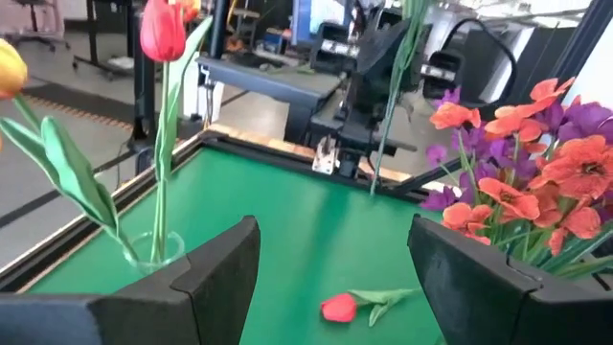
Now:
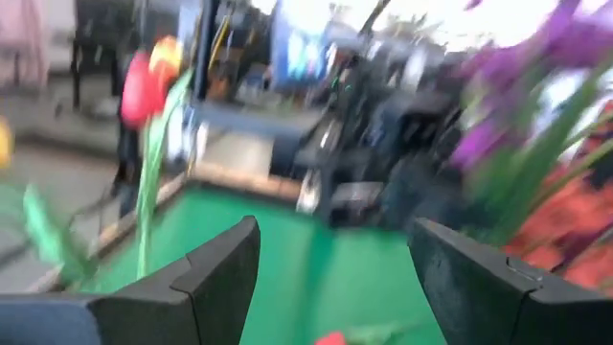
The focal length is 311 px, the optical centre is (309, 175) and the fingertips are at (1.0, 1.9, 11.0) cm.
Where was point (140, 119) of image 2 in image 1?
[159, 58]
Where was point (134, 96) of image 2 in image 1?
[153, 34]
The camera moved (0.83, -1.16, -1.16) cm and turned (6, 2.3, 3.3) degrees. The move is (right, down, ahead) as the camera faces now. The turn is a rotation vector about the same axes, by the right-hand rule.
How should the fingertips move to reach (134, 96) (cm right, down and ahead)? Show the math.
Match in image 1: (153, 34)
Lens distortion: small
Without the rotation = (153, 34) rotated by (-6, -2.3, -3.3) degrees = (137, 78)
Parallax in y = 78 - 96 = -18 px
Pixels from centre = 78 - 175 = -97 px
Depth = (focal length * move down - pixels from centre * move ahead) / parallax = (311 * (-1.16) - (-97) * (-1.16)) / (-18) = (-360.76 - 112.52) / (-18) = -473.28 / (-18) = 26.3 cm
Right of the camera ~ -14.9 cm
Down from the camera ~ -6.8 cm
Offset = (right, down, depth) - fingertips = (-14.9, -6.8, 26.3) - (1.0, 1.9, 11.0) = (-15.9, -8.7, 15.3) cm
Between the fingers? no
